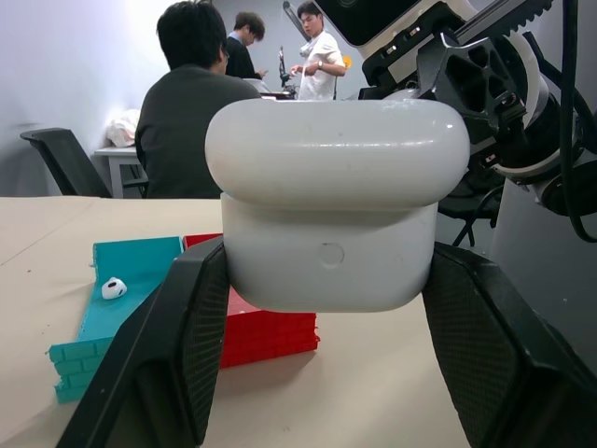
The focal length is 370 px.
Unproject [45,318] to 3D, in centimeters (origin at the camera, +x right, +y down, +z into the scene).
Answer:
(-20.0, 7.3, 28.9)

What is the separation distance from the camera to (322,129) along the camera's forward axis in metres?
0.073

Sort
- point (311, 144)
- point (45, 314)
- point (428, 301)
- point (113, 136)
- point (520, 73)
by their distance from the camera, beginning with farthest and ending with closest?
point (113, 136) → point (45, 314) → point (520, 73) → point (428, 301) → point (311, 144)

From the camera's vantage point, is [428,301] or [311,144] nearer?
[311,144]

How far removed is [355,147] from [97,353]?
19.1 centimetres

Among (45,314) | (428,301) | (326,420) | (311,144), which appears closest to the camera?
(311,144)

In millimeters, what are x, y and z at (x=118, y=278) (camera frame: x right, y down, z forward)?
(-163, 47, 334)

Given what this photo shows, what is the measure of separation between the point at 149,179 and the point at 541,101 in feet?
3.276

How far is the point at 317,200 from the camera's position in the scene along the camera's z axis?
0.075m

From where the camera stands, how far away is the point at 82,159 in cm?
110.1

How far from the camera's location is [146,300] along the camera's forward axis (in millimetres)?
71

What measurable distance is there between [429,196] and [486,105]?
0.190 feet

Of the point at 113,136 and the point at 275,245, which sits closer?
the point at 275,245

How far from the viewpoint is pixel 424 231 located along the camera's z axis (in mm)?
83

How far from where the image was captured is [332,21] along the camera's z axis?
153 mm

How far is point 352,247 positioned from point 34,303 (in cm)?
33.2

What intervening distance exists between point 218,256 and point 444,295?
53 millimetres

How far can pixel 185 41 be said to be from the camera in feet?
3.097

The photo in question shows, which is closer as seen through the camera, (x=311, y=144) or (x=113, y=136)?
(x=311, y=144)

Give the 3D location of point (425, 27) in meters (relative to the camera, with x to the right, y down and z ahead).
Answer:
(0.052, -0.080, 0.145)

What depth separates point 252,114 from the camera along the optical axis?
0.076 meters

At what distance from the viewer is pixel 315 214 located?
0.267 ft
